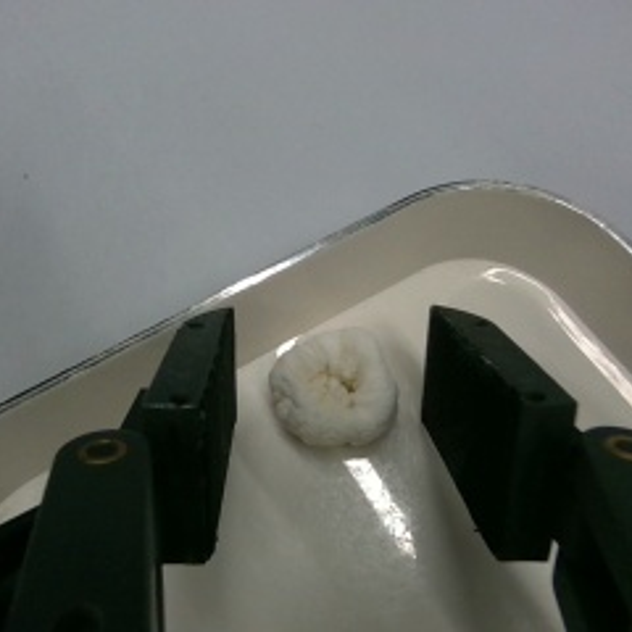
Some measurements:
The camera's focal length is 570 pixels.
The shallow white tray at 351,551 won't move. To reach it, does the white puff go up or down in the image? down
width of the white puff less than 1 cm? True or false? false
